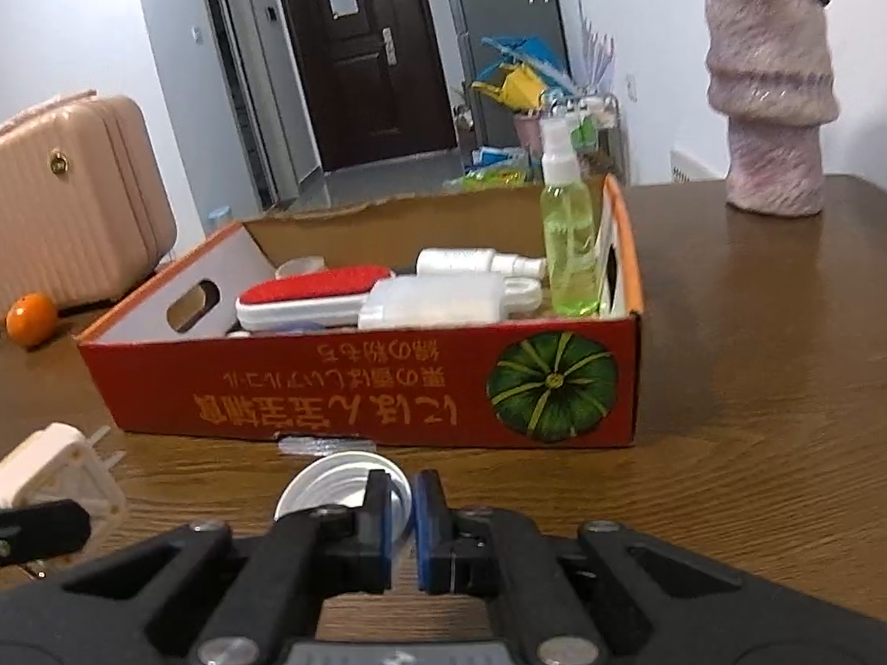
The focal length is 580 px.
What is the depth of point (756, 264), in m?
0.385
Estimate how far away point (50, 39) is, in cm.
230.3
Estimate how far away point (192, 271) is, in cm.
43.3
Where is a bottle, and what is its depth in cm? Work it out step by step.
Pixel: (569, 233)
Endpoints: (542, 219), (592, 213)
Span in the image = √((592 − 542)² + (219 − 213)²) = 50 px
Physical span ≈ 3.1 cm
Distance = focal length × physical span ÷ span in the image = 580 × 3.1 ÷ 50 = 36.0 cm
